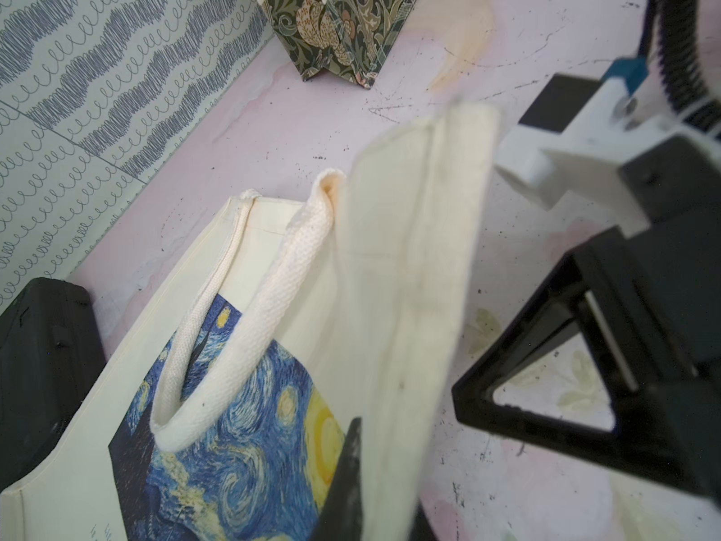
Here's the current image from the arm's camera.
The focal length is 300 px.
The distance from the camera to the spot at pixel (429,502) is 21.7 centimetres.
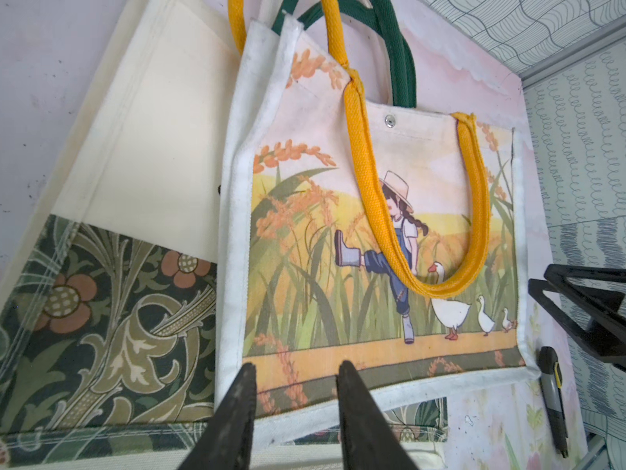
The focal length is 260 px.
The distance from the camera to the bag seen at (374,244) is 22.2 centimetres.
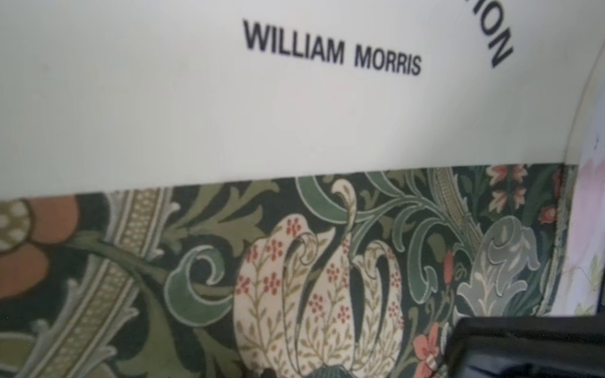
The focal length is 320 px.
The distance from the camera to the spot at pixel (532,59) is 17.0 centimetres.
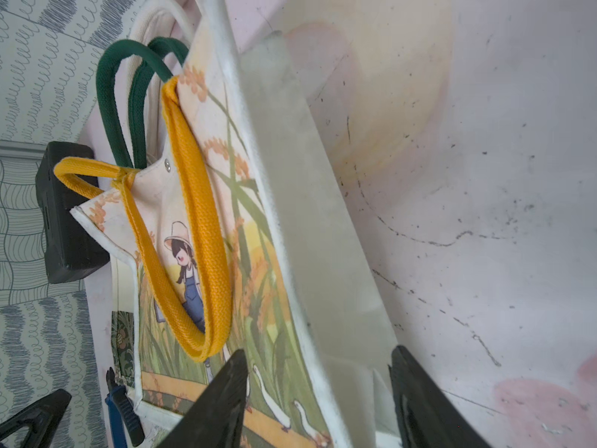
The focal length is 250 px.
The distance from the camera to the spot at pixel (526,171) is 11.4 centimetres.
